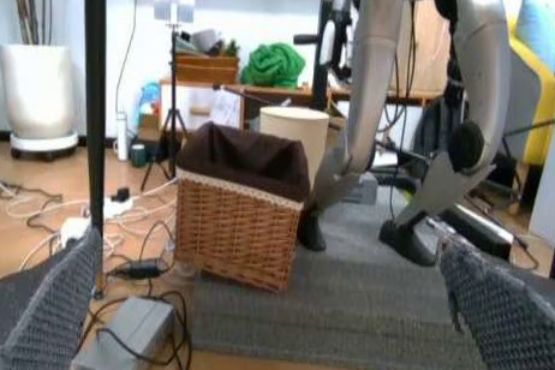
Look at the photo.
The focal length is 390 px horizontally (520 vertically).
how big is the wicker basket at pixel (237, 230) lengthwise
[1] 17.3 cm [2] 48.6 cm [3] 28.9 cm
Answer: [3] 28.9 cm
